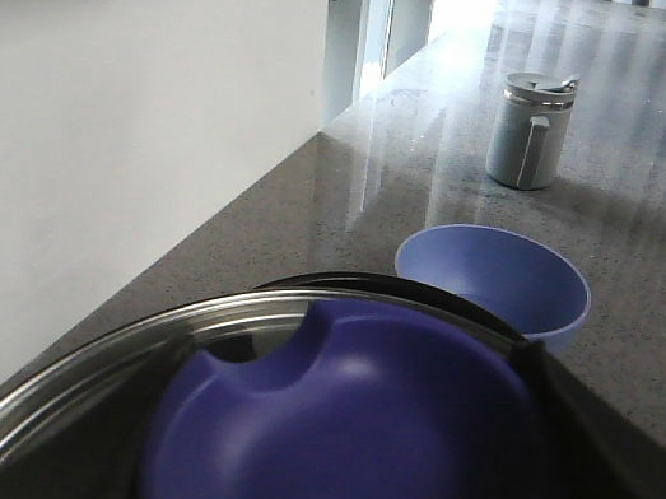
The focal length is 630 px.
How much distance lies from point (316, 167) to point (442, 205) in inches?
6.25

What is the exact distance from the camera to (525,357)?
0.336 ft

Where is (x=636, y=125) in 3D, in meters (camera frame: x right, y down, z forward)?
(0.485, -0.198, 0.983)

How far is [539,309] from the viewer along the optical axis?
1.652 ft

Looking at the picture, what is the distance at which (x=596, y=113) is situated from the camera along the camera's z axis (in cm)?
101.5

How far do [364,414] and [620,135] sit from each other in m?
0.97

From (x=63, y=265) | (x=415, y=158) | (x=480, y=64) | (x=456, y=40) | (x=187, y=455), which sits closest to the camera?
(x=187, y=455)

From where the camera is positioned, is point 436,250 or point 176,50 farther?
point 436,250

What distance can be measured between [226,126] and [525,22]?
1308 mm

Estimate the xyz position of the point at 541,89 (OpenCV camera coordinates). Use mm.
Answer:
(240, -183, 705)

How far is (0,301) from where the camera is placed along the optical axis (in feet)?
1.32

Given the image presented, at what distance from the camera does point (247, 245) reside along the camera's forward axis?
592mm

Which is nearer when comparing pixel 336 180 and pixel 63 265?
pixel 63 265

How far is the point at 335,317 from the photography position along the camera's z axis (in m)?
0.10

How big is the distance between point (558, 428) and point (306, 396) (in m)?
0.04

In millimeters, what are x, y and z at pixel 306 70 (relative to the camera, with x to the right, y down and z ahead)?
(-32, -213, 736)

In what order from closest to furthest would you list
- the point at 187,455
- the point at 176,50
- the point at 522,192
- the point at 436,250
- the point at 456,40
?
the point at 187,455, the point at 176,50, the point at 436,250, the point at 522,192, the point at 456,40

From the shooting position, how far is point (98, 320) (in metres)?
0.48

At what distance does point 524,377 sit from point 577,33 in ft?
5.49

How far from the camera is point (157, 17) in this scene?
45.4 cm

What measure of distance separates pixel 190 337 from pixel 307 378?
20 mm

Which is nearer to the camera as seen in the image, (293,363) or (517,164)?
(293,363)

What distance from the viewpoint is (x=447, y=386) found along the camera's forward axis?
0.10m
